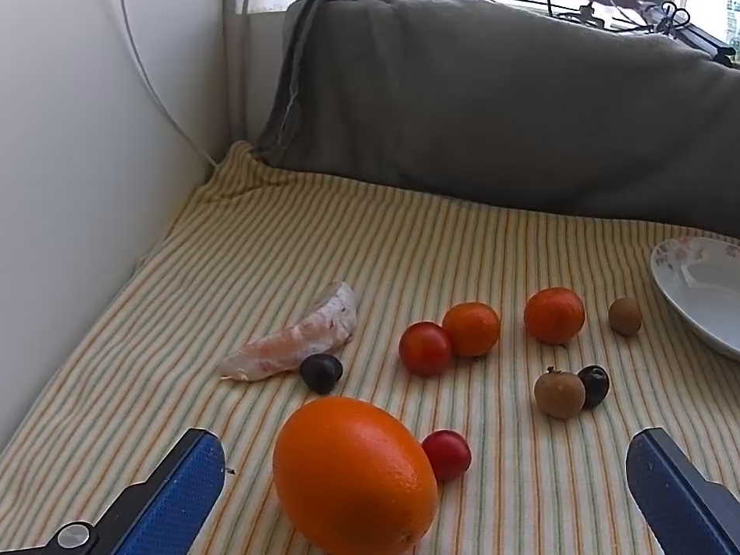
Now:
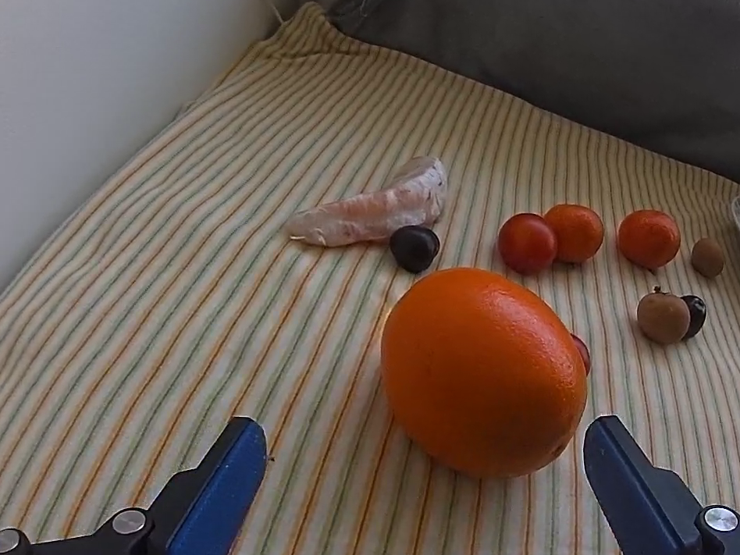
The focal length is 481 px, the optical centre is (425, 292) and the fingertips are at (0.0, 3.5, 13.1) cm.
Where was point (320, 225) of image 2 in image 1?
[242, 365]
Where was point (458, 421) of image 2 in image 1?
[316, 521]
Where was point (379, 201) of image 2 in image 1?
[286, 337]
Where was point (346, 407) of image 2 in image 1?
[261, 512]
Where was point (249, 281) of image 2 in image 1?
[190, 418]
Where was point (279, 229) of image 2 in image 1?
[214, 370]
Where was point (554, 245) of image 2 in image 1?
[447, 348]
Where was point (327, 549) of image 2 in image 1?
out of view
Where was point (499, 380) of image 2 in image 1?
[337, 491]
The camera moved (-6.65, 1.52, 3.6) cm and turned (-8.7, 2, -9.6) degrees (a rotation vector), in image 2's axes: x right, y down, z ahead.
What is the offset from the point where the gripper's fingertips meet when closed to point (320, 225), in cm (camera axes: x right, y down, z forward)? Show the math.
Match in image 1: (242, 365)
Lens distortion: too large to triangulate
Depth by eye ≈ 22.1 cm
Right of the camera = (x - centre x) × depth / focal length = (320 - 425) × 22.1 / 481 = -4.8 cm
Down from the camera = (y - centre y) × depth / focal length = (225 - 292) × 22.1 / 481 = -3.1 cm
Offset = (right, down, depth) - fingertips = (-4.8, -3.1, 22.1) - (0.0, 3.5, 13.1) = (-4.8, -6.6, 9.0) cm
Is that point where the fingertips would close? no
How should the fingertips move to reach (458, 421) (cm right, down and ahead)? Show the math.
Match in image 1: (316, 521)
Lens distortion: too large to triangulate
Depth by eye ≈ 13.2 cm
Right of the camera = (x - centre x) × depth / focal length = (458 - 425) × 13.2 / 481 = 0.9 cm
Down from the camera = (y - centre y) × depth / focal length = (421 - 292) × 13.2 / 481 = 3.5 cm
Offset = (right, down, depth) - fingertips = (0.9, 3.5, 13.2) - (0.0, 3.5, 13.1) = (0.9, 0.0, 0.1) cm
Is that point where the fingertips would close? yes
